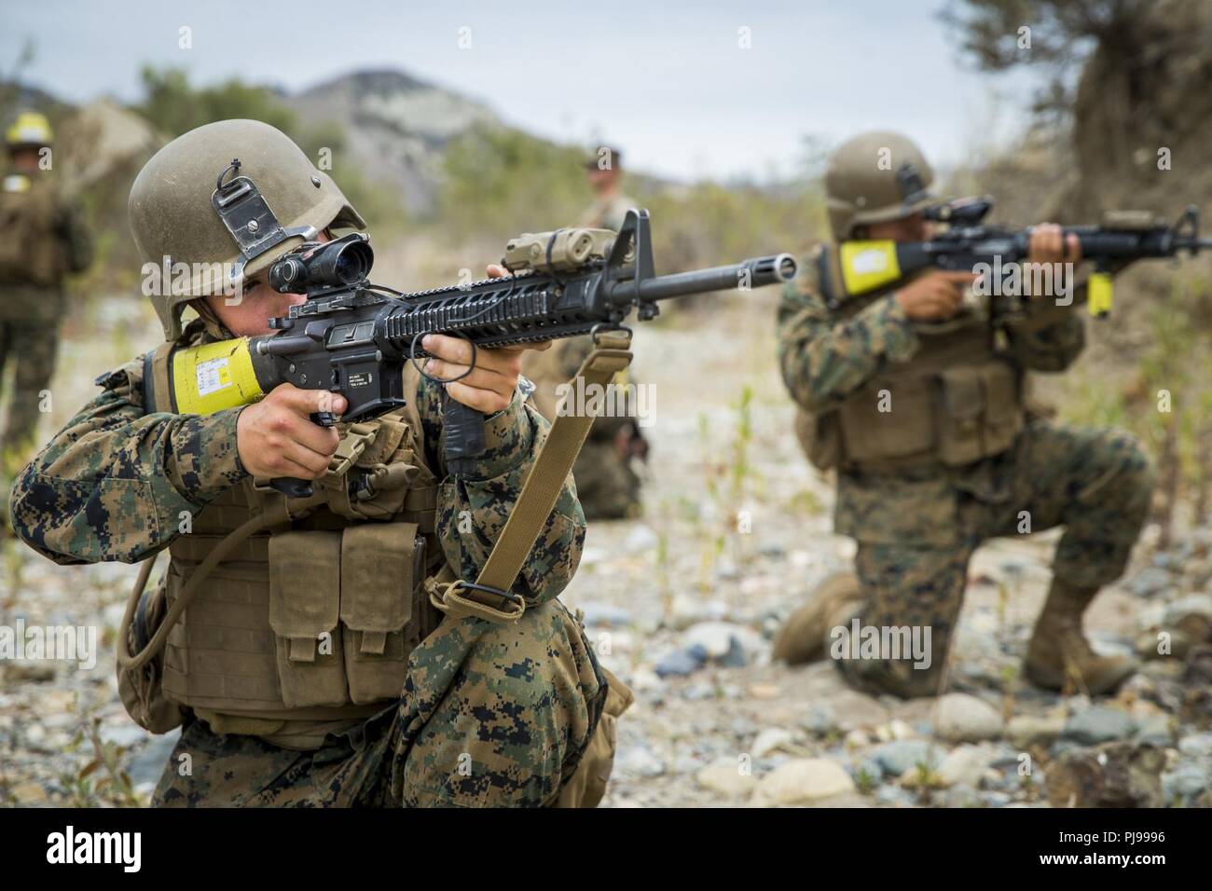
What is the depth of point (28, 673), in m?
4.371
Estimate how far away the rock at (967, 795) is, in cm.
344.5
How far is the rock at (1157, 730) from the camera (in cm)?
372.5
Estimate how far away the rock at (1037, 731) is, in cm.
387.1
